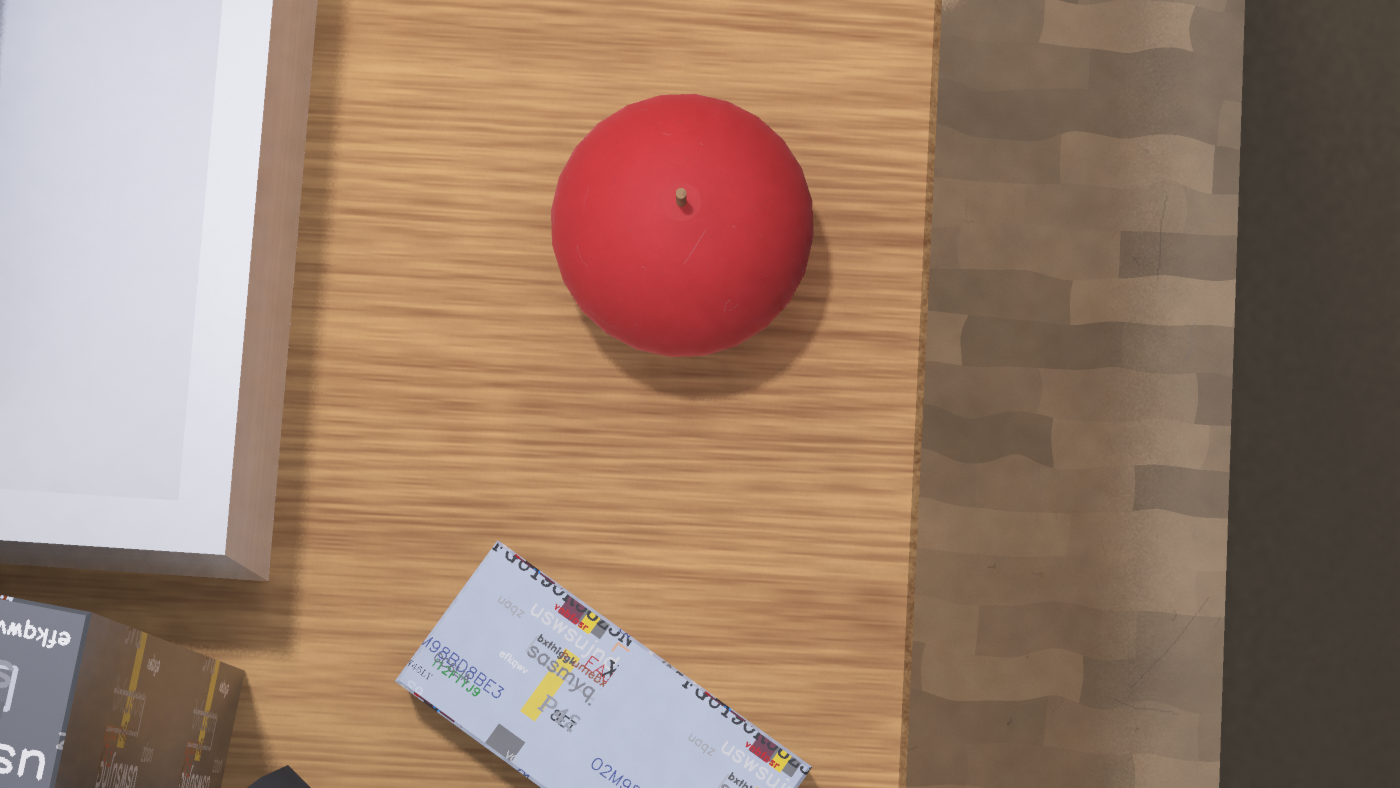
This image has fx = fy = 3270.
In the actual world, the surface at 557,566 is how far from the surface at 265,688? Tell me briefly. That's roughly 0.079 m.
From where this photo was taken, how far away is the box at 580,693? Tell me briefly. 0.784 m, roughly.
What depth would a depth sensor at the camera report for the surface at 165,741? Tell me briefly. Around 0.720 m.
